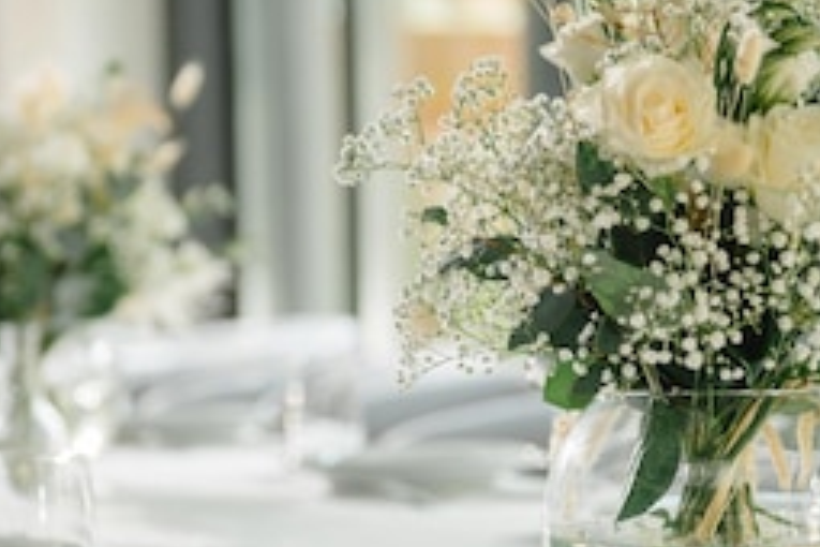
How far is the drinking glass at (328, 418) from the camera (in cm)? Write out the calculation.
Endpoints: (324, 358), (323, 468)
True size: about 20.1 cm
Size in pixels = sqrt((324 - 323)^2 + (468 - 358)^2) = 110 px
Focal length: about 2680 px
Depth = focal length * true size / size in pixels = 2680 * 20.1 / 110 = 489.7 cm
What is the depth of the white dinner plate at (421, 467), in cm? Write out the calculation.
Endpoints: (326, 478), (544, 464)
True size: about 25.2 cm
Size in pixels = sqrt((544 - 326)^2 + (478 - 464)^2) = 218 px
Depth = focal length * true size / size in pixels = 2680 * 25.2 / 218 = 309.8 cm
